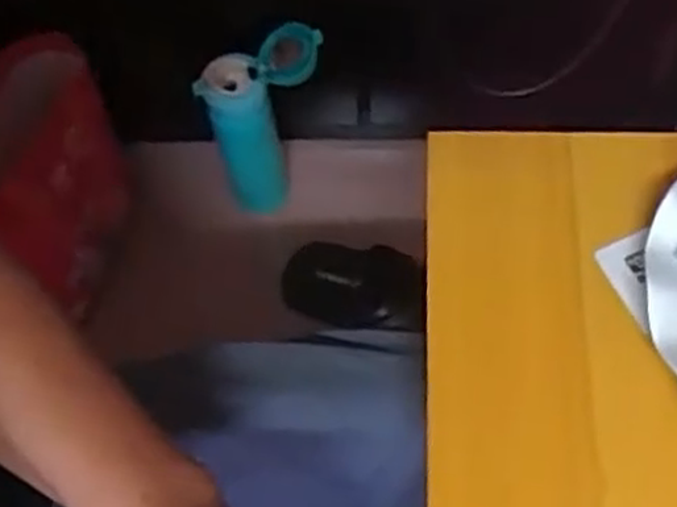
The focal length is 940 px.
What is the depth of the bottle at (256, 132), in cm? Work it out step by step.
Endpoints: (292, 21), (248, 212)
Actual size ~ 19.8 cm
Apparent size = sqrt((292 - 248)**2 + (212 - 21)**2) = 196 px
Depth = focal length * actual size / apparent size = 940 * 19.8 / 196 = 95.0 cm
